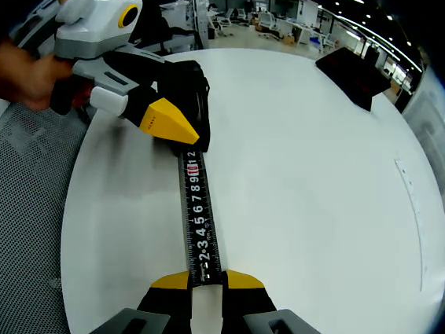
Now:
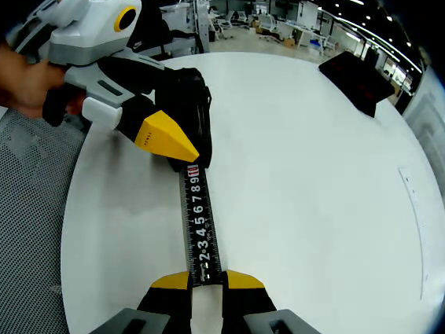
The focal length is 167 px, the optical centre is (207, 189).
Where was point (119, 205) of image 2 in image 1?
[121, 191]
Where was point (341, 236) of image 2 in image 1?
[338, 222]
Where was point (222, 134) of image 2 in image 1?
[220, 124]
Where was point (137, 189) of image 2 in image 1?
[139, 175]
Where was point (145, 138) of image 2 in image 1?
[149, 122]
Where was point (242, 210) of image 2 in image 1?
[240, 194]
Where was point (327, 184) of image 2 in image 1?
[323, 172]
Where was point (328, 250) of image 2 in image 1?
[325, 235]
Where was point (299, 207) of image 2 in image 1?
[296, 193]
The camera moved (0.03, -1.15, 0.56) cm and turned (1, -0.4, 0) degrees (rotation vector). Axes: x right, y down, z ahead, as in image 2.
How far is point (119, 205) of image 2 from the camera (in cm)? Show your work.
Match in image 1: (121, 191)
Lens distortion: too large to triangulate
Depth by eye ~ 15.5 cm
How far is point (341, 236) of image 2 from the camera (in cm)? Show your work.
Match in image 1: (338, 222)
Lens distortion: too large to triangulate
Depth by eye ~ 12.6 cm
